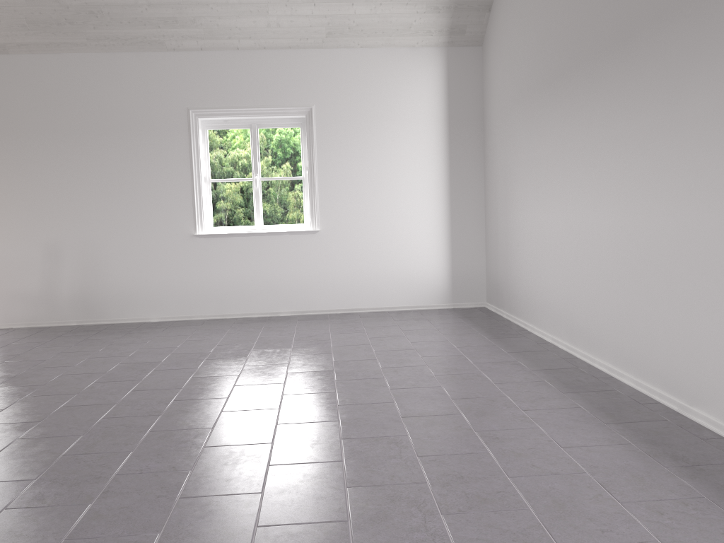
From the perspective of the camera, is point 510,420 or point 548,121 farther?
point 548,121

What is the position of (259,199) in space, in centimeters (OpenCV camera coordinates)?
(-105, -75, 645)

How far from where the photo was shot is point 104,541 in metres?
1.97

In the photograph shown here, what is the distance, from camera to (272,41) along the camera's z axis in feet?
19.9

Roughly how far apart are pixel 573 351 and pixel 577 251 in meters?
0.69

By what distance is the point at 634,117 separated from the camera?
3.35 metres

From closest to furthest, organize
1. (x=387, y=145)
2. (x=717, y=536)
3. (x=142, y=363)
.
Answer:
(x=717, y=536), (x=142, y=363), (x=387, y=145)

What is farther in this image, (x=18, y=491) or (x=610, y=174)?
(x=610, y=174)

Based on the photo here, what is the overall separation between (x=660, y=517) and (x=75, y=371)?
12.1 feet

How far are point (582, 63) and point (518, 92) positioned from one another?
128 cm

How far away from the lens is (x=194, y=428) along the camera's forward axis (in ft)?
9.92

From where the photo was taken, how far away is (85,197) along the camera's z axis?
20.2 ft

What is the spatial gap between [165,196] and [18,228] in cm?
145

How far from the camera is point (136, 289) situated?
6.26m

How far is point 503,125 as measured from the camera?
5.67 meters

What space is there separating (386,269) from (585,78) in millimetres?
2981

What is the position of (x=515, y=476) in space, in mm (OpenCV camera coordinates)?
(576, 770, 2350)

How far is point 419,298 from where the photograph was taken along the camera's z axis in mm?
6471

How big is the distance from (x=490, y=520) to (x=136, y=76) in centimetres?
552

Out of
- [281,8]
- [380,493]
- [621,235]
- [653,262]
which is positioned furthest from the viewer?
[281,8]

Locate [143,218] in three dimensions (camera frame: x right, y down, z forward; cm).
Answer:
(-217, -52, 621)

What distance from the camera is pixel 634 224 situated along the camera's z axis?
340 centimetres

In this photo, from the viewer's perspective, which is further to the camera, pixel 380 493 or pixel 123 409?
pixel 123 409
